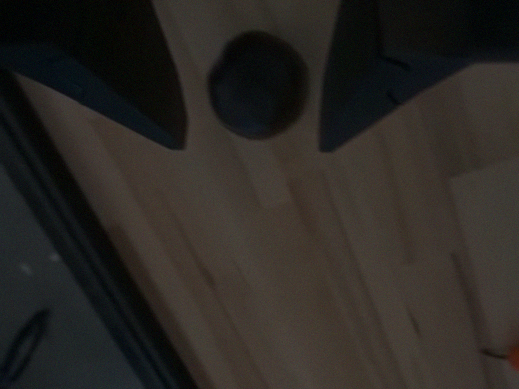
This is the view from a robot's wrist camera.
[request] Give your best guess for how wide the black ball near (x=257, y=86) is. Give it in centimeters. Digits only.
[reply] 5.2
